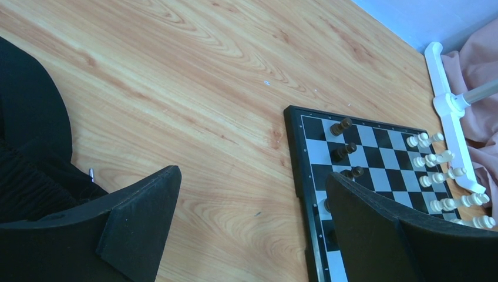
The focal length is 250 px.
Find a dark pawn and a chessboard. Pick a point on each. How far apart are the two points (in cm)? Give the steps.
Dark pawn: at (337, 128), depth ≈ 32.1 cm
Chessboard: at (384, 155), depth ≈ 35.7 cm
Gap in the image plane ≈ 8.7 cm
Depth gap = 35.7 − 32.1 = 3.6 cm
Distance = √(gap in the image plane² + depth gap²) = √(8.7² + 3.6²) = 9.4 cm
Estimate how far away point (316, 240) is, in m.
0.257
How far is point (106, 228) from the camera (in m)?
0.076
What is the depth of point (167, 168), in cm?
13.5
